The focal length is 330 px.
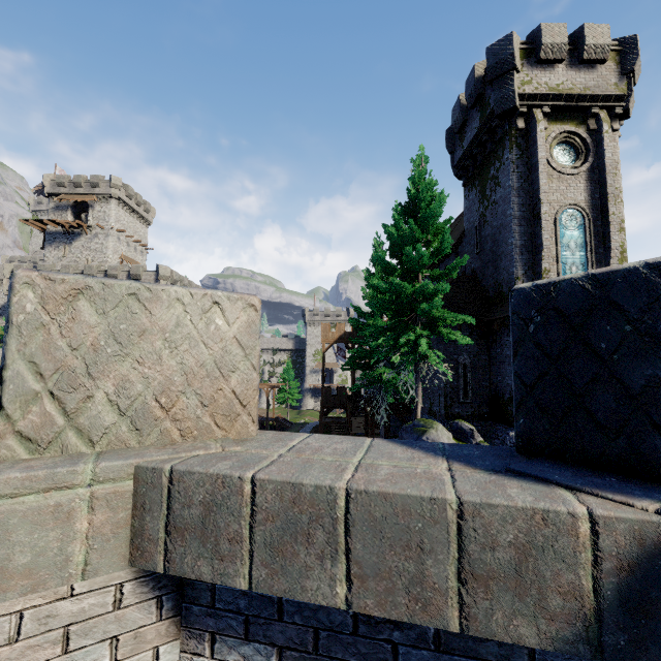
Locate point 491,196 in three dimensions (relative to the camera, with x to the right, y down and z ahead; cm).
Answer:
(932, -776, 1917)

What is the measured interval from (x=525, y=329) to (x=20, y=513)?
8.83 feet

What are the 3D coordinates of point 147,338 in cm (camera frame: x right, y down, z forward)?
(-111, 5, 200)

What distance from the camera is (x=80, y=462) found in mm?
1637

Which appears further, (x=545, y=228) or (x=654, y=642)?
(x=545, y=228)

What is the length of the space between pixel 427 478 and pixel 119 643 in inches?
67.4

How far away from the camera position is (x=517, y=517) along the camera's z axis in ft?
4.09

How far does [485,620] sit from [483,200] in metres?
22.6

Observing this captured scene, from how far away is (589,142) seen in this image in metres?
17.1

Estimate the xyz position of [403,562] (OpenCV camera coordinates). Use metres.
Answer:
(0.29, 0.93, 1.33)

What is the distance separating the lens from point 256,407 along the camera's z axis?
7.66 feet

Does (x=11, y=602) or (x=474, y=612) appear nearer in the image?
(x=474, y=612)

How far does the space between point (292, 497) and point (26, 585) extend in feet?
4.05

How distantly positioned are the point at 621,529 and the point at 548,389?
0.77 metres

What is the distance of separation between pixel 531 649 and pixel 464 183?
83.3 ft

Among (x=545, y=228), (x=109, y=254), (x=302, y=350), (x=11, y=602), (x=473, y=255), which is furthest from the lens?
(x=302, y=350)

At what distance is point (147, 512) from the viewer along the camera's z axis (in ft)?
5.41

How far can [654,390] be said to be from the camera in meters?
1.45

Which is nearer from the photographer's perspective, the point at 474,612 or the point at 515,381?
the point at 474,612

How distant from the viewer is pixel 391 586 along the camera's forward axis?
1.33 m

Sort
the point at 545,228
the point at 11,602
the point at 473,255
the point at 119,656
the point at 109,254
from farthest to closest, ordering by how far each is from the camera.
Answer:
the point at 109,254 > the point at 473,255 > the point at 545,228 > the point at 119,656 > the point at 11,602

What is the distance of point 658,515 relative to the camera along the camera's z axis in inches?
45.5

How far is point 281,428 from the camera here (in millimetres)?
52344
